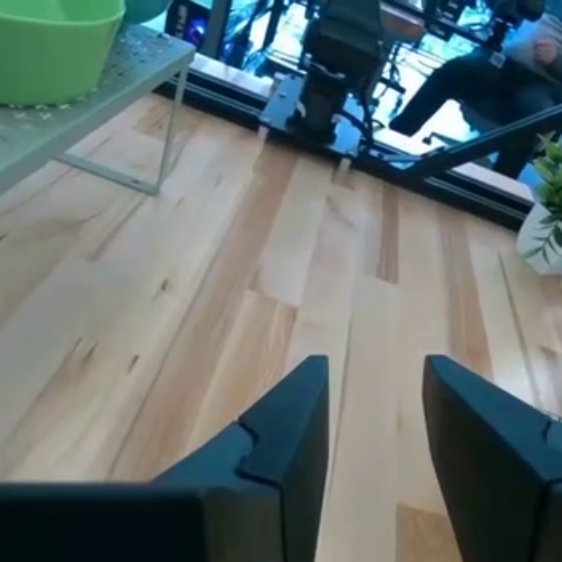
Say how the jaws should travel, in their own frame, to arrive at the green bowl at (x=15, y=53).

0.149 m to the left / 0.077 m up / 0.148 m forward

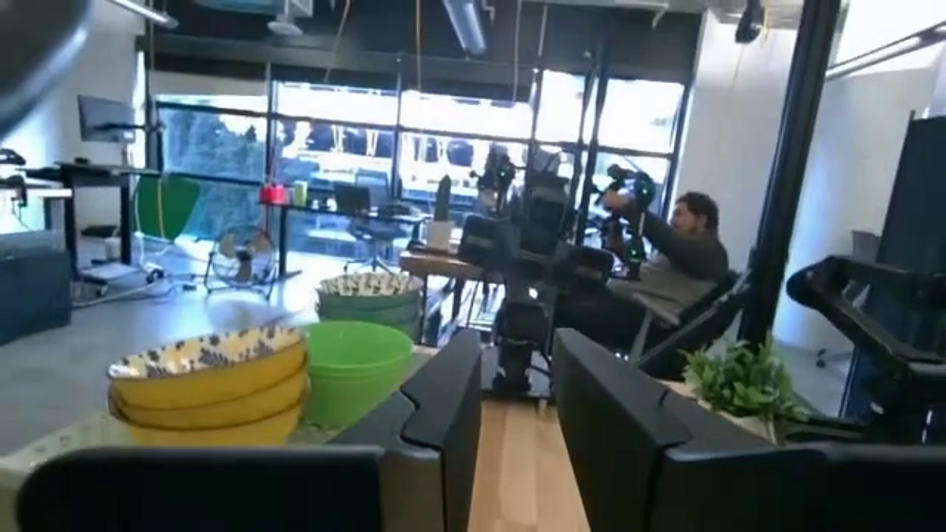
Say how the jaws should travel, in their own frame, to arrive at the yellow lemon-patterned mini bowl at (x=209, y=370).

0.162 m to the left / 0.089 m down / 0.137 m forward

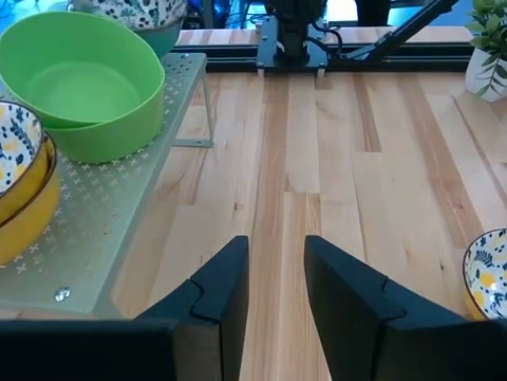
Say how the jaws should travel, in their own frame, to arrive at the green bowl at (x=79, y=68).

0.161 m to the left / 0.057 m up / 0.225 m forward

